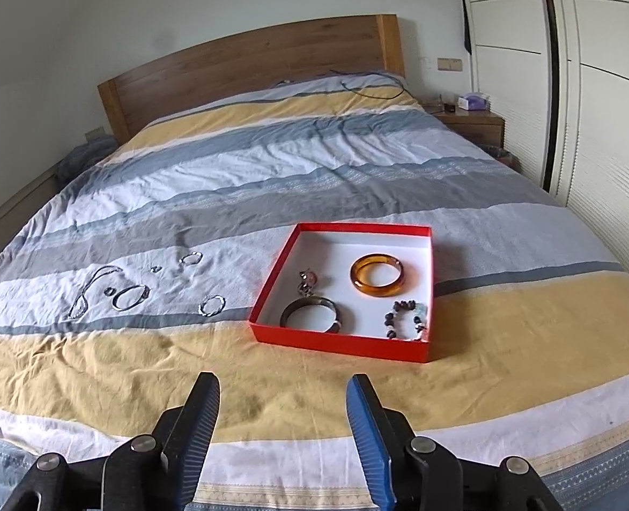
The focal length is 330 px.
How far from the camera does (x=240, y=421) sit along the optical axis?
0.977 feet

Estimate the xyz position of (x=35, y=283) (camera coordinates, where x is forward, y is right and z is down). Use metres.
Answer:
(0.593, -0.674, 0.046)

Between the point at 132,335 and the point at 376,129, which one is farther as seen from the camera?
the point at 376,129

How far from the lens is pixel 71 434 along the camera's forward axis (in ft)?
0.903

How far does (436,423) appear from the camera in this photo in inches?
10.41

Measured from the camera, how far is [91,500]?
0.049 meters

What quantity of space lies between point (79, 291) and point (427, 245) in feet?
2.075

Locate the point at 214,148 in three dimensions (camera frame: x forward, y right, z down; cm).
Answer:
(115.2, -36.0, -40.6)

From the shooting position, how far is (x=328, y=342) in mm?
347

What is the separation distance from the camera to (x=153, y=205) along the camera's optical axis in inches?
31.05

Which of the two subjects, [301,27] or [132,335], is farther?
[301,27]

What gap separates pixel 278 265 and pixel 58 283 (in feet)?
1.745

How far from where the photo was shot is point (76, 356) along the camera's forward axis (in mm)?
386

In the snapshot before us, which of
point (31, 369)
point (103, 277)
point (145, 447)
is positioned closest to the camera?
point (145, 447)

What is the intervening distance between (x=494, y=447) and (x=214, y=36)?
2126 mm

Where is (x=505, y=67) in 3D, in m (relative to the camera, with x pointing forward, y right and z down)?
(1.360, 1.050, -1.048)

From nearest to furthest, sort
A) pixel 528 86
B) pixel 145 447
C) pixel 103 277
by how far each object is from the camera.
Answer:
pixel 145 447 → pixel 103 277 → pixel 528 86

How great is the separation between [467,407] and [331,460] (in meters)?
0.141

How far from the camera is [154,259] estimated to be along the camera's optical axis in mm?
570

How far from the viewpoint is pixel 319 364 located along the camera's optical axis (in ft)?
1.123

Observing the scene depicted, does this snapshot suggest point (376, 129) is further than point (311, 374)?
Yes

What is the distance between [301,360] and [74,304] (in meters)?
0.456

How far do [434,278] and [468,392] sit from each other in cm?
17.3
